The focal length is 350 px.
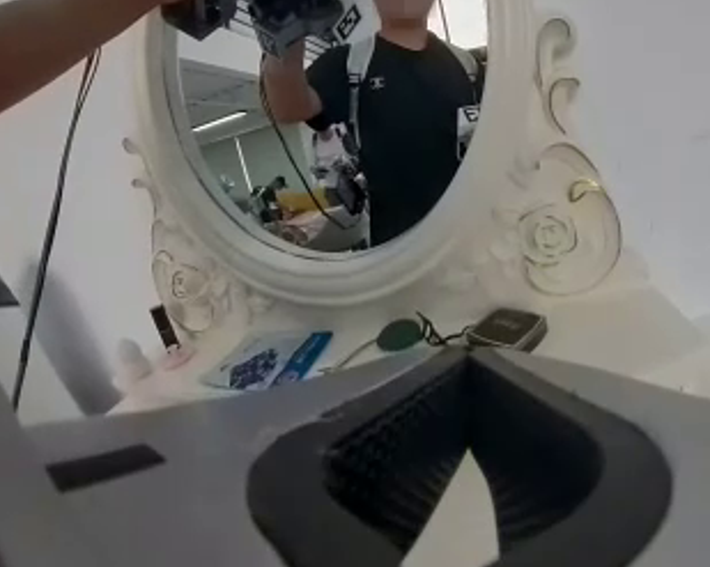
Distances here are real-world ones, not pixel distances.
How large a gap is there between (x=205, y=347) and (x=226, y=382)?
0.127 m

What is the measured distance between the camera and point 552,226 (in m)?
0.315

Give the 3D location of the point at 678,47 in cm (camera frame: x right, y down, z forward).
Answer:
(32.4, -23.0, 19.6)

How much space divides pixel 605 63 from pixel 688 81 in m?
0.105

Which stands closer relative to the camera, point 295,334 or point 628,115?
point 628,115

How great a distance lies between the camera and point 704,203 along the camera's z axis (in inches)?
10.32

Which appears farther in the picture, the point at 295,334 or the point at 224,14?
the point at 295,334

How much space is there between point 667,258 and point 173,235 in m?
0.654

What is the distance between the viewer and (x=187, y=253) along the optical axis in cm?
50.9

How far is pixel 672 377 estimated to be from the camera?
0.744 ft

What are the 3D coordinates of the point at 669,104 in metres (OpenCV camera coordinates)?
(0.320, -0.172, 0.228)

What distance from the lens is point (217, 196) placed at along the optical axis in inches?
19.21

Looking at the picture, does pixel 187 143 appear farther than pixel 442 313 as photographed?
Yes

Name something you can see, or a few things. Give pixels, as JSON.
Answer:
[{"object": "mirror", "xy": [414, 171]}]

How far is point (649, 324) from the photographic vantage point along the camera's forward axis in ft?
0.888

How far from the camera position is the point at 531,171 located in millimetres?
303

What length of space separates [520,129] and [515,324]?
201mm

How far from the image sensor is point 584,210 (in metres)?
0.299
